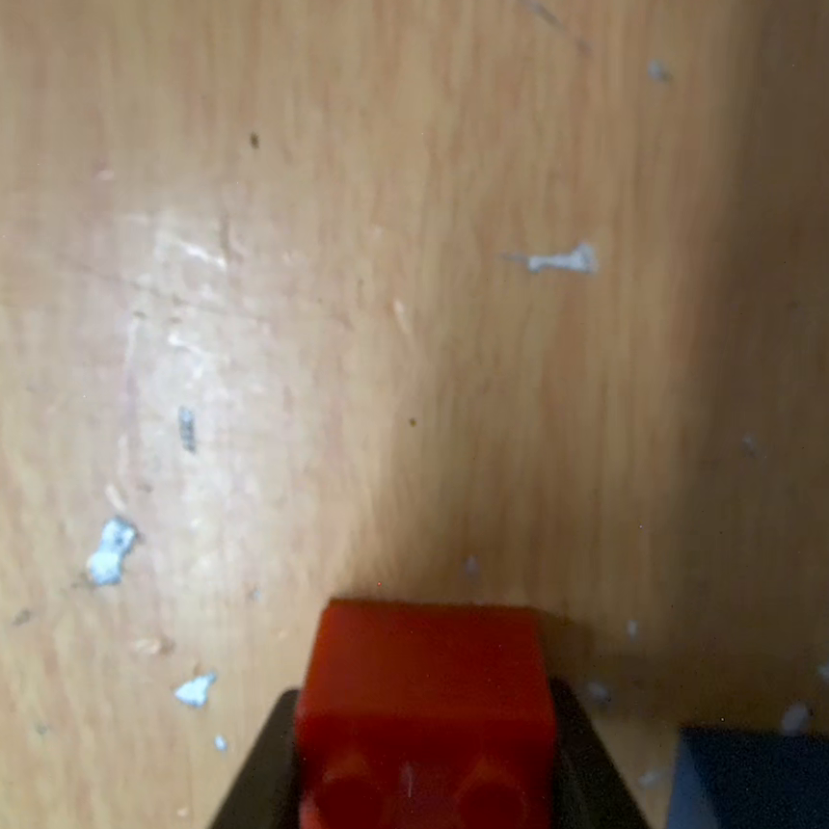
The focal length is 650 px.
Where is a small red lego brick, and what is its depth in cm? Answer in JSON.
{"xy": [426, 729], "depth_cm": 7.7}
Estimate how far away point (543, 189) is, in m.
0.078
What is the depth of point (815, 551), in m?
0.087
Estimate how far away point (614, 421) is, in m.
0.084
